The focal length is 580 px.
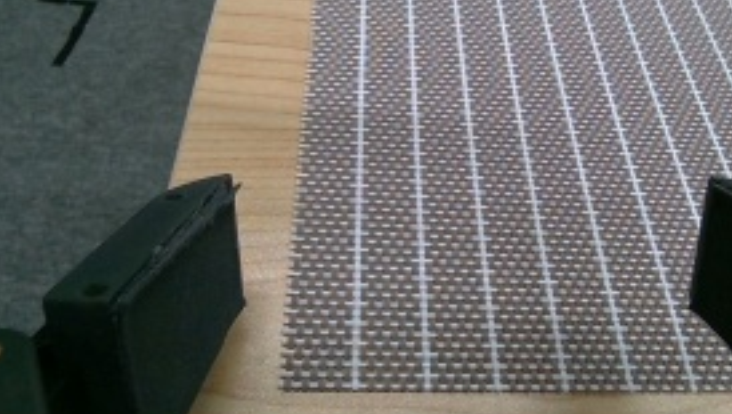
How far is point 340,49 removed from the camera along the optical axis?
0.14 metres

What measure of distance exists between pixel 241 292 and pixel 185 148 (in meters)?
0.04

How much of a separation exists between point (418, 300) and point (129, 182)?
837mm

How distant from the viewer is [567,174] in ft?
0.42

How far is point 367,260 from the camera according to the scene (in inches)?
4.52

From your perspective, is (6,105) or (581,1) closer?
(581,1)

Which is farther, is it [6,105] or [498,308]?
[6,105]

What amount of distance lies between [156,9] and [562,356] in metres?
1.11

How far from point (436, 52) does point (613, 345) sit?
0.08 m

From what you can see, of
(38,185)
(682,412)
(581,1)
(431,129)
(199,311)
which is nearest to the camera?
(199,311)

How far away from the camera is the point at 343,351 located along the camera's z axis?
10.6cm

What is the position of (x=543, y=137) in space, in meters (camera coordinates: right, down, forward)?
(0.042, -0.016, 0.134)

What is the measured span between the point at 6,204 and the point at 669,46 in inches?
35.37

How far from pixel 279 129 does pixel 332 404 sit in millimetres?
60

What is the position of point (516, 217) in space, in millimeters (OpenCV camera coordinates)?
(32, 2, 122)

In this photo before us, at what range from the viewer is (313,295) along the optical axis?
11.1 cm

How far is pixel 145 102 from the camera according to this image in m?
0.95

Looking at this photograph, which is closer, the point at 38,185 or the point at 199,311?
the point at 199,311

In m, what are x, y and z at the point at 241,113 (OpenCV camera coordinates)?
(-0.027, -0.021, 0.132)

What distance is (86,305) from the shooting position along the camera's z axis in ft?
0.21

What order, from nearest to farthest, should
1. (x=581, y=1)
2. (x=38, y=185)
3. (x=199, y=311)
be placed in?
(x=199, y=311) → (x=581, y=1) → (x=38, y=185)

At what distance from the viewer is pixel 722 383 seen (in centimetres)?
10.6

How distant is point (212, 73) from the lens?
13.7 centimetres
